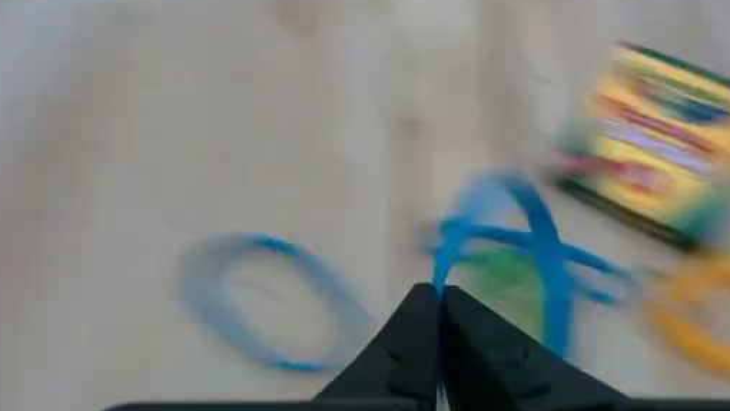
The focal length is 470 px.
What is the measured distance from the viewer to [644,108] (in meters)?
0.211

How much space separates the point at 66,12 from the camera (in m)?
0.271

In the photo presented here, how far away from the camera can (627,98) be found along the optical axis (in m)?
0.215

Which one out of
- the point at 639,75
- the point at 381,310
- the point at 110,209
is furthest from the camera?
the point at 639,75

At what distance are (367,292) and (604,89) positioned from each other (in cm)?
15.2

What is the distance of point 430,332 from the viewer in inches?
3.04

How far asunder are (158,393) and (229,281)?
4.5 centimetres

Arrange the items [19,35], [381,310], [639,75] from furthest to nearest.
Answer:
[19,35], [639,75], [381,310]

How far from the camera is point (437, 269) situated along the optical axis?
182 mm

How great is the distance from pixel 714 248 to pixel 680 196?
2.7 centimetres

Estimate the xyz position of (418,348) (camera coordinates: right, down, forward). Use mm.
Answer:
(8, 22, 71)

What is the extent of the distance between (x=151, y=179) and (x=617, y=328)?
204 mm

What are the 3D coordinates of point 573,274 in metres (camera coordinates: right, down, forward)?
(0.085, 0.028, 0.182)

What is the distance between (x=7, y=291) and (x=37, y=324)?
0.021 m

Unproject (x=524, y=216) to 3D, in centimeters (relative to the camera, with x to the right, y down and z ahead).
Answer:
(6.9, 0.5, 19.6)

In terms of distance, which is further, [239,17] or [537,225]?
[239,17]

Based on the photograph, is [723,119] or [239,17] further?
[239,17]

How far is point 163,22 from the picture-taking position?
0.873 feet

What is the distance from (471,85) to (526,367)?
196mm

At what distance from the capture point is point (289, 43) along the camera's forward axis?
255 mm

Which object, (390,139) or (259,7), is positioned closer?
(390,139)

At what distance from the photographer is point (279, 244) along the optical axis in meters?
0.193

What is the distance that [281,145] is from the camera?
0.719 feet
